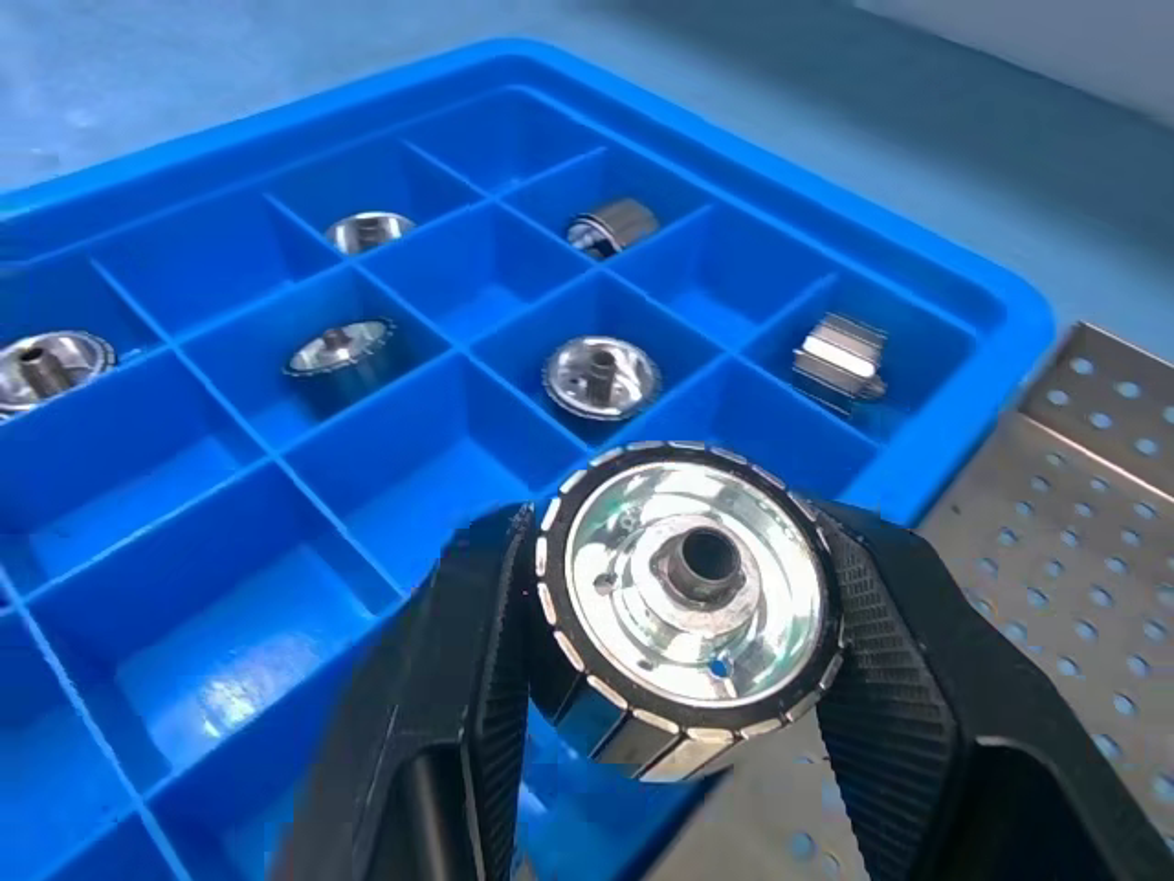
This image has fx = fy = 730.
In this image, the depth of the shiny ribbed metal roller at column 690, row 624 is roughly 8cm.
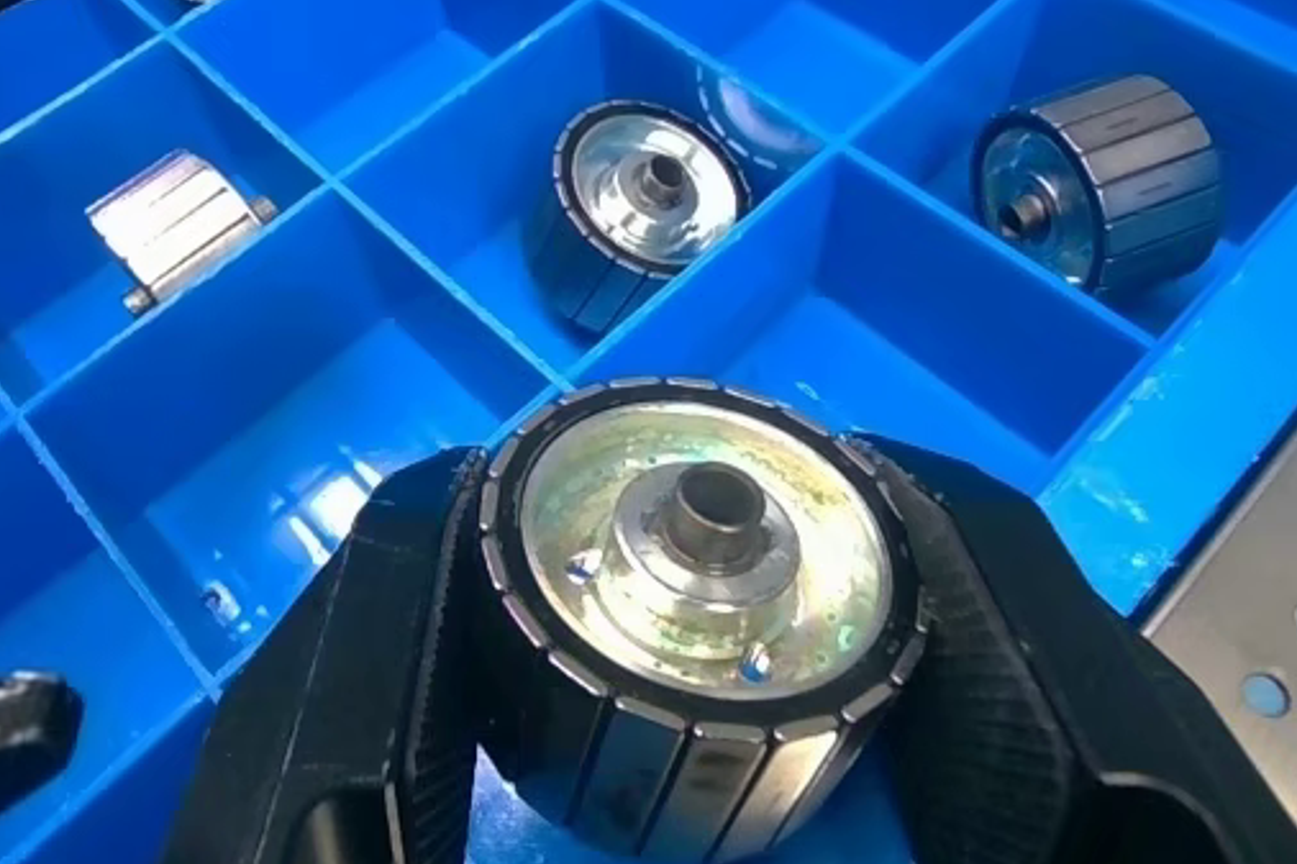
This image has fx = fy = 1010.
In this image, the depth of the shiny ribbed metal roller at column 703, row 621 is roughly 7cm.
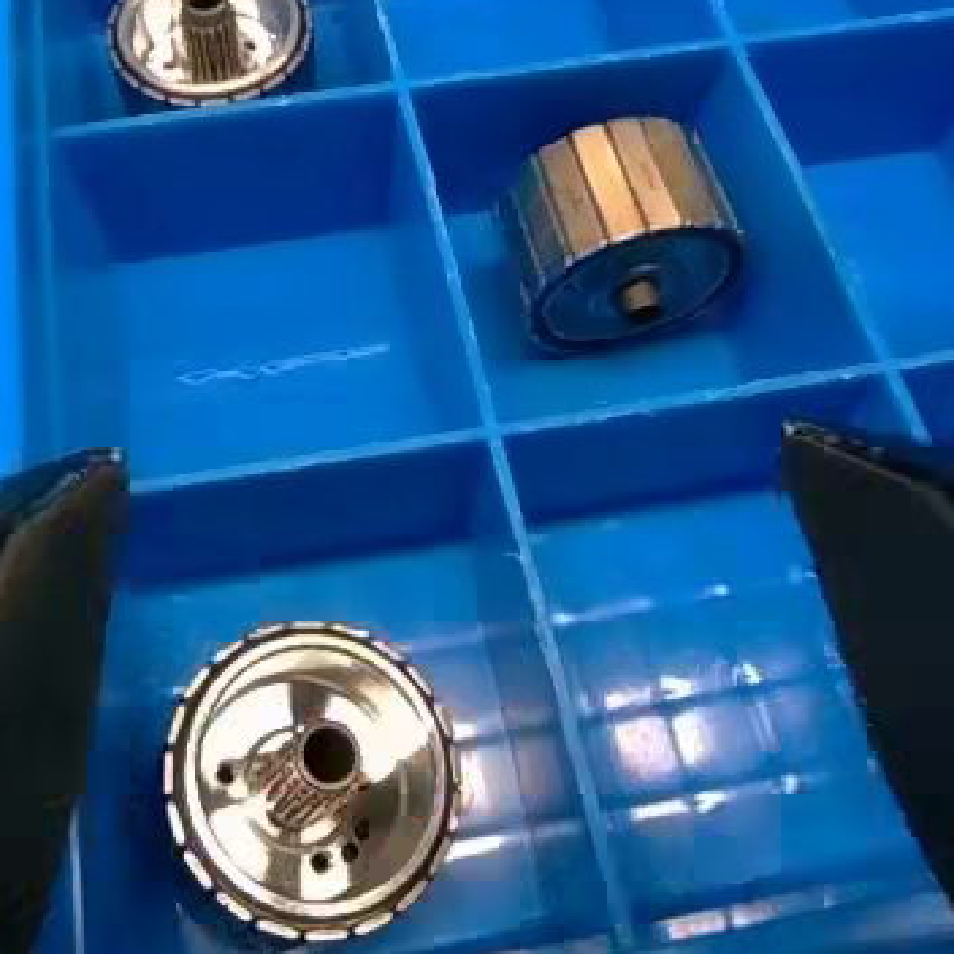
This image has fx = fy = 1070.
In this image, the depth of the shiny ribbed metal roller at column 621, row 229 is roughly 15cm.
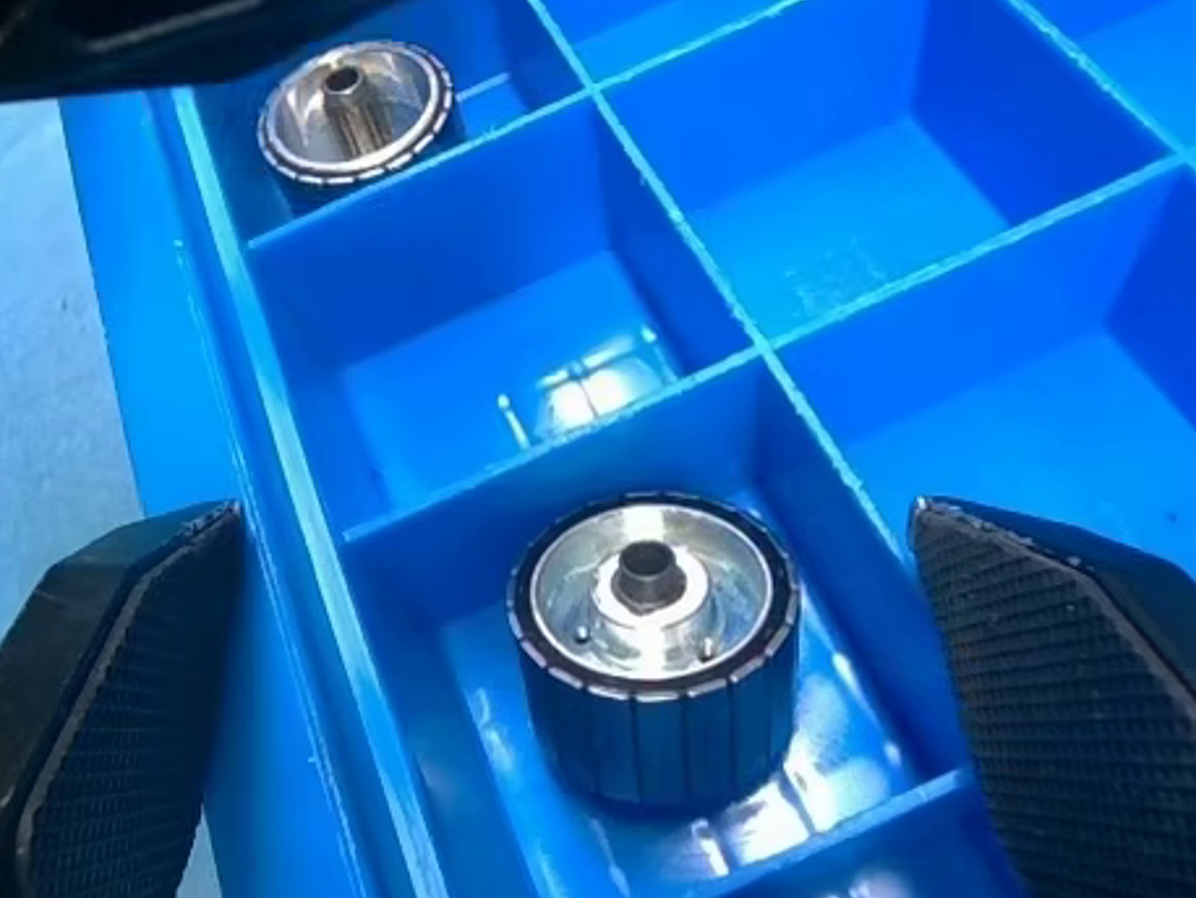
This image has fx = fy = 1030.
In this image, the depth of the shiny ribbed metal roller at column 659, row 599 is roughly 11cm.
